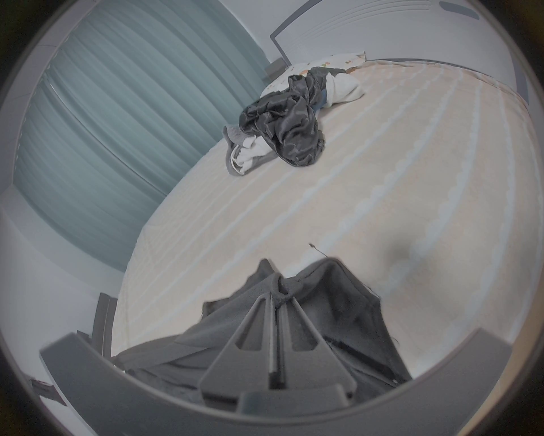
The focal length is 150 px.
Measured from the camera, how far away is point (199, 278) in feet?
0.837

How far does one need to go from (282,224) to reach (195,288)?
0.207m

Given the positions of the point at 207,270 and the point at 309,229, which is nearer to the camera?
the point at 309,229

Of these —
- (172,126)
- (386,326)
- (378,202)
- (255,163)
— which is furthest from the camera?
(172,126)

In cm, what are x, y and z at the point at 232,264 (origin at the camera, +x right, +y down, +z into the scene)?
(-6.4, 7.6, 22.7)

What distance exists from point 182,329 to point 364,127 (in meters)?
0.511

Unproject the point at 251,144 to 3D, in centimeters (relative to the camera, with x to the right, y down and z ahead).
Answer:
(-4.8, -17.5, 32.6)

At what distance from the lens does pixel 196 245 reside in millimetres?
327

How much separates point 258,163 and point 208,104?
126.7 cm

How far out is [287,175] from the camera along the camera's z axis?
10.81 inches

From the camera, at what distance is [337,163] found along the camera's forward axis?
8.63 inches

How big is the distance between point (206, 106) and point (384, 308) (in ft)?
5.316

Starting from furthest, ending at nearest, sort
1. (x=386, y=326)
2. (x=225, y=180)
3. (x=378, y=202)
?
(x=225, y=180) > (x=378, y=202) > (x=386, y=326)

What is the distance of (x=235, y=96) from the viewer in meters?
1.118

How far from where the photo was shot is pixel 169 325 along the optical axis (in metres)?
0.228

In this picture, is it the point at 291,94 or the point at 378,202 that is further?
the point at 291,94

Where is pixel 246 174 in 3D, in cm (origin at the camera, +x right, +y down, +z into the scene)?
(-6.7, -11.5, 37.9)

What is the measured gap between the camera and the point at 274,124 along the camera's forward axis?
10.32 inches

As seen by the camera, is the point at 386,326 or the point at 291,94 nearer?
the point at 386,326

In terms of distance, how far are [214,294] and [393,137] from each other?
15.19 inches

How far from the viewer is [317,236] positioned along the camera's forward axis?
0.174m

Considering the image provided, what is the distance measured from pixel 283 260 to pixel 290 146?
195mm

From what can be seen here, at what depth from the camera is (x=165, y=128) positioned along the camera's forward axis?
1.027 m
